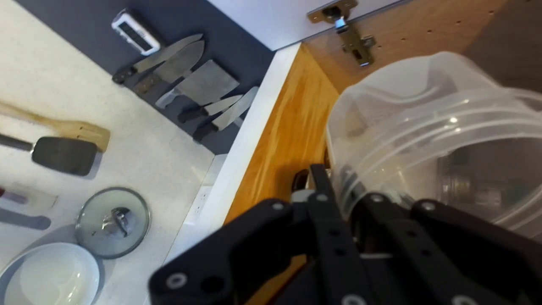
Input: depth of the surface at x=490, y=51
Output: 385 millimetres.
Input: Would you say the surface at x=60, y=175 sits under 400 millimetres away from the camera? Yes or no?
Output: No
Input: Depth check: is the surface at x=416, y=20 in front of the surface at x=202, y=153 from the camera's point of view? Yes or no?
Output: Yes
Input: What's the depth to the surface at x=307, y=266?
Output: I'd say 95 millimetres.
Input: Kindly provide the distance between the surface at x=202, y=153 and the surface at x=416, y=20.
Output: 720 millimetres or so.
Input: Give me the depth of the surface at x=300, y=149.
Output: Somewhere near 447 millimetres.
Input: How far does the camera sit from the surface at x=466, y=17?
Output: It's roughly 357 millimetres from the lens.
